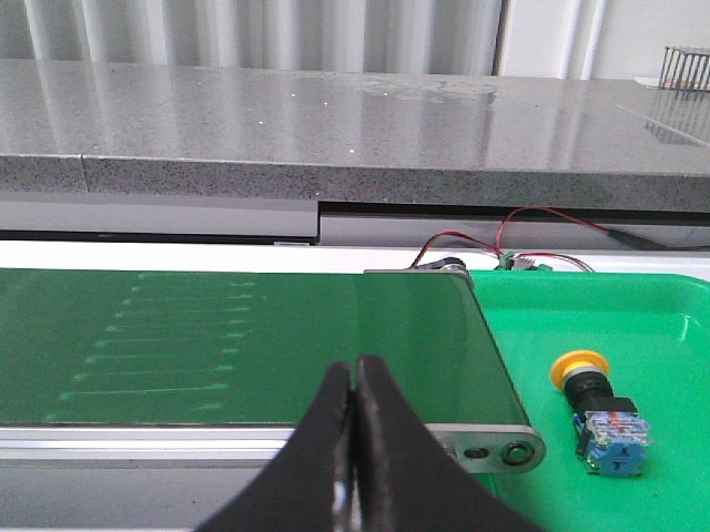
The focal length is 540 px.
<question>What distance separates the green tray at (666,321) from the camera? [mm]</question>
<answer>The camera is 466mm from the green tray at (666,321).</answer>
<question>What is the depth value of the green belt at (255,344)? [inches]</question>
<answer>It's about 12.5in away.</answer>
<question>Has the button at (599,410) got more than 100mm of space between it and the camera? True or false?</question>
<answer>True</answer>
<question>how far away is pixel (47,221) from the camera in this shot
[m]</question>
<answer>0.561m or so.</answer>
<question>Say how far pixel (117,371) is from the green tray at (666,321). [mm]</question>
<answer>I get 427mm.</answer>
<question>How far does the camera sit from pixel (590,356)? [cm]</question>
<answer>I'd estimate 36.8cm.</answer>
